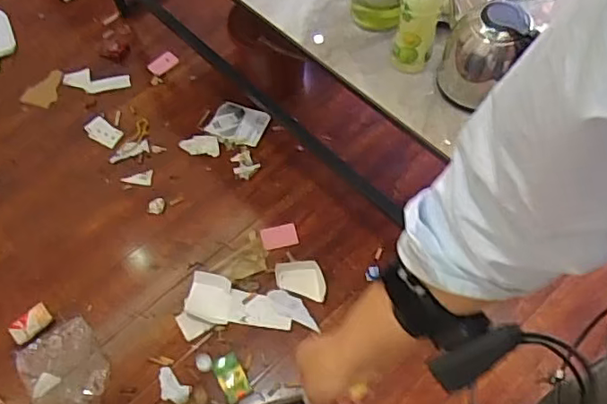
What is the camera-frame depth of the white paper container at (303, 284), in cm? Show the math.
Edge pixels: (275, 281), (325, 281)
Actual size across the view ≈ 11.1 cm
Size in the image = 325 - 275 = 50 px
Focal length ≈ 580 px
Depth = focal length × actual size / size in the image = 580 × 11.1 / 50 = 128.8 cm
